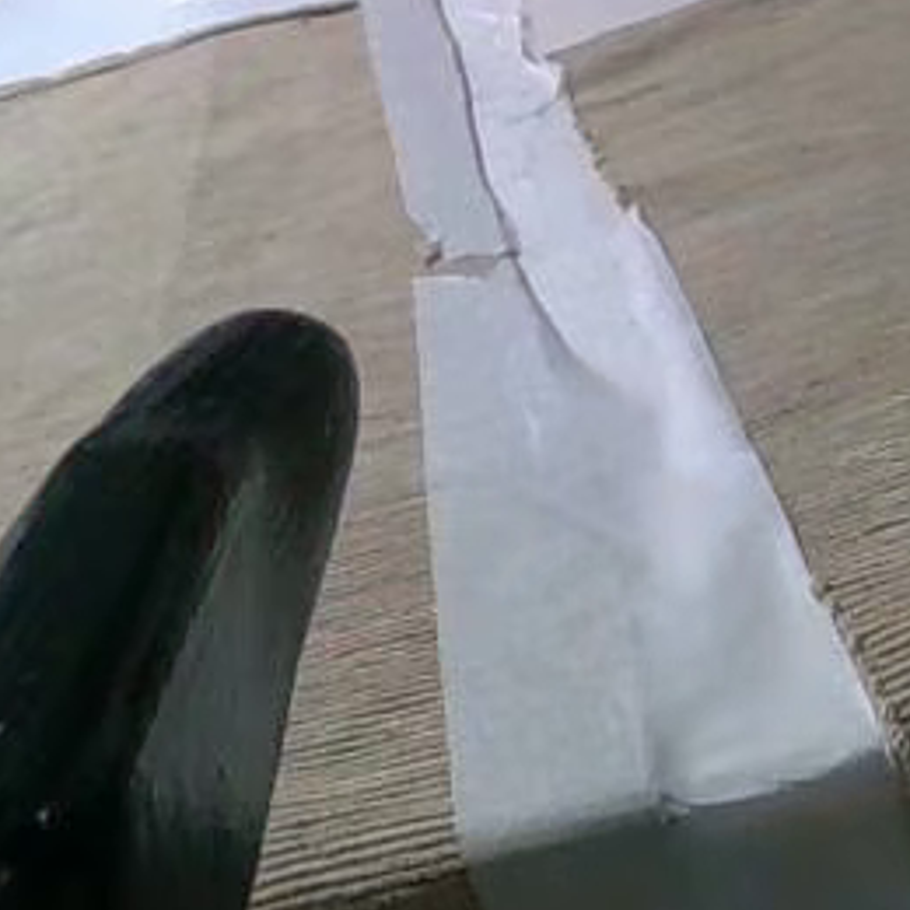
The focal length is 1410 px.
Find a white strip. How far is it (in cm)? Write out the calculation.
Position in the image: (586, 484)
Endpoints: (438, 650), (782, 512)
Size in pixels = √((782 - 438)² + (650 - 512)²) = 371 px
Physical size ≈ 4.5 cm
Distance = focal length × physical size / size in pixels = 1410 × 4.5 / 371 = 17.1 cm
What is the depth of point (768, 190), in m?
0.245
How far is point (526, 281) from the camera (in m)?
0.241
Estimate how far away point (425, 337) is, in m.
0.232
